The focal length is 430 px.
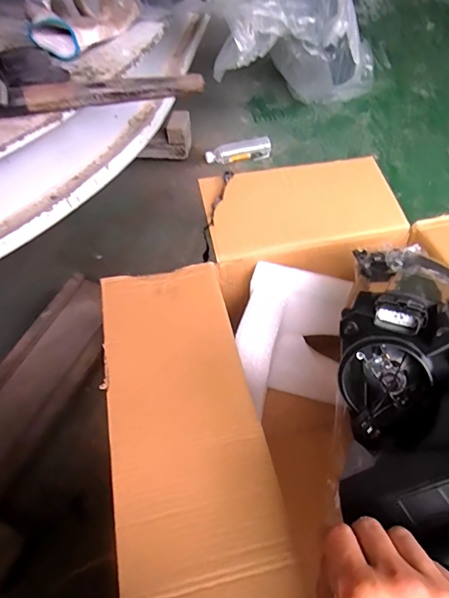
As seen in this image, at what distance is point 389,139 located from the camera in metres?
1.399

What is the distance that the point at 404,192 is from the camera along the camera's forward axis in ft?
4.018

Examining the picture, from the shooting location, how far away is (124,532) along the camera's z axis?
0.403 meters

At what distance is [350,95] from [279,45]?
13.29 inches

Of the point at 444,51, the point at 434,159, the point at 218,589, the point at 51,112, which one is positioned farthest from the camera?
the point at 444,51

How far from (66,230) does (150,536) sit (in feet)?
2.834

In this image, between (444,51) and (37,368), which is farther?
(444,51)

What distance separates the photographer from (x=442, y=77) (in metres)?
1.609

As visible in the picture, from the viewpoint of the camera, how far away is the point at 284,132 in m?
1.467

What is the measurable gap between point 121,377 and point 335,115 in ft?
4.403

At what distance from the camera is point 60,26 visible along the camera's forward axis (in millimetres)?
572

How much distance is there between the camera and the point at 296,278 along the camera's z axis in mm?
637

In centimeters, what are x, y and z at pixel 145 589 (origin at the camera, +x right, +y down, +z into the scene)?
(-6.8, 25.1, 37.3)

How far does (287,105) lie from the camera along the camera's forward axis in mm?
1563

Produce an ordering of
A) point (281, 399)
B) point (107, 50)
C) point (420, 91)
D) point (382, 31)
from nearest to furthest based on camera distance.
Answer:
point (107, 50), point (281, 399), point (420, 91), point (382, 31)

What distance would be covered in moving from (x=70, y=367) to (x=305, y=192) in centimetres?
57.1

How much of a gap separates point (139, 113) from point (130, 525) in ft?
1.973

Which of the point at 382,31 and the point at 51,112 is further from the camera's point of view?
the point at 382,31

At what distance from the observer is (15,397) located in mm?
843

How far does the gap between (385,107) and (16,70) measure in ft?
4.387

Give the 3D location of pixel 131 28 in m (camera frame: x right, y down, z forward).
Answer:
(-0.140, -0.409, 0.652)

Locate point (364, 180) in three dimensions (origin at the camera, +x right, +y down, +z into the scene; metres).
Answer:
(0.235, -0.199, 0.724)
